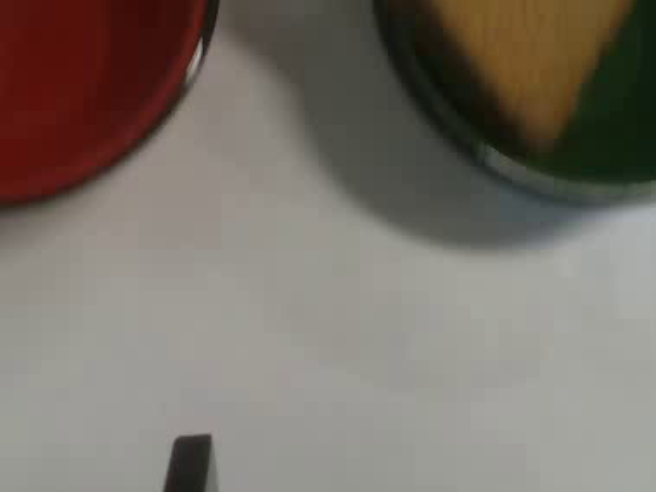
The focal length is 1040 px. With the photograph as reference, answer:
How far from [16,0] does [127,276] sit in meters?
0.105

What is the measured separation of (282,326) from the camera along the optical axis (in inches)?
15.17

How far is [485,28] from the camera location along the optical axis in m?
0.335

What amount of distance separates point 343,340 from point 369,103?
0.090 m

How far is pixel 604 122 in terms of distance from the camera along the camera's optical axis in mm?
392

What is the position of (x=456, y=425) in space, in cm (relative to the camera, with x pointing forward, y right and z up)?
(39.4, 4.8, -6.7)

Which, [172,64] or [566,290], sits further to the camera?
[566,290]

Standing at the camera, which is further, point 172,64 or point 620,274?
point 620,274

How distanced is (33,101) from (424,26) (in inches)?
5.46

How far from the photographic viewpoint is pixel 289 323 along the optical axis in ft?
1.266

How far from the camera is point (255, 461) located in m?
0.379

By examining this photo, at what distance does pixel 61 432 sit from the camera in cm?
36.7

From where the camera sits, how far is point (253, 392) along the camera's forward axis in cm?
38.1

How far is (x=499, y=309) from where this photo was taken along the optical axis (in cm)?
40.2

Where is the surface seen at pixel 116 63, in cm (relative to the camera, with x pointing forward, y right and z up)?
(36.7, -7.4, 6.4)

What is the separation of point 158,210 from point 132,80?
5.0 cm

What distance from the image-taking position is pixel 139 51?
357 millimetres

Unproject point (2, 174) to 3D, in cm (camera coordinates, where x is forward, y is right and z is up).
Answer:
(33.4, -10.5, 2.3)

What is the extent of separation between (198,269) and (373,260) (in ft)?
0.216
